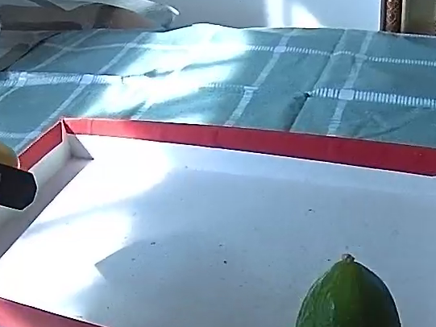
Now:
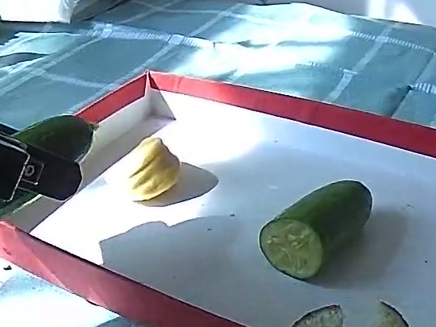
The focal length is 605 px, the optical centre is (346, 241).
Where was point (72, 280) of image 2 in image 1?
[21, 324]
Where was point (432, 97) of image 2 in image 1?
[329, 101]
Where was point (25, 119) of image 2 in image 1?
out of view
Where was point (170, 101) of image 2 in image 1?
[86, 142]
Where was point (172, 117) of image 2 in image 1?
[89, 158]
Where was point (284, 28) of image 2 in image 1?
[187, 52]
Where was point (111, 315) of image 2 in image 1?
out of view
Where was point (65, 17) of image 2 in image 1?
out of view
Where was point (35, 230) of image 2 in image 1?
out of view
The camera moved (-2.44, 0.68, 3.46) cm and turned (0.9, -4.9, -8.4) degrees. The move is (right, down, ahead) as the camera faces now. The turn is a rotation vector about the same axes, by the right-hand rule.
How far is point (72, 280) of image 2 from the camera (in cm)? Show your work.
Same point in image 1: (21, 324)
Lens distortion: too large to triangulate
Estimated depth ≈ 27.4 cm
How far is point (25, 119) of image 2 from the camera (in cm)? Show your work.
Same point in image 1: out of view, so can't triangulate
Estimated depth ≈ 41.9 cm
